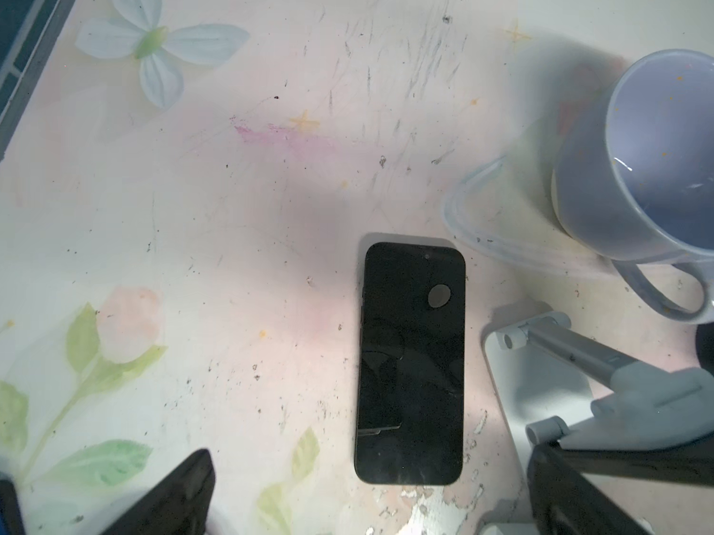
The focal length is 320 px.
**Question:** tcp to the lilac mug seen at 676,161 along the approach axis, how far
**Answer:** about 17.7 centimeters

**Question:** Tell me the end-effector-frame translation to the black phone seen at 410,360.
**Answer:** right by 3.1 centimeters, down by 5.9 centimeters and forward by 11.1 centimeters

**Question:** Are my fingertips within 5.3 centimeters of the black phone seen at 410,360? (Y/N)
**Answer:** N

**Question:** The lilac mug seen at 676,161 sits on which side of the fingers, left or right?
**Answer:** right

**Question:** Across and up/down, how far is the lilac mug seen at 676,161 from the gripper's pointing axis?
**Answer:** right by 22.5 centimeters and up by 5.3 centimeters

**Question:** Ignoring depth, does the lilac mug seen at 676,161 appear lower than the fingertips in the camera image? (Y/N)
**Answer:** N

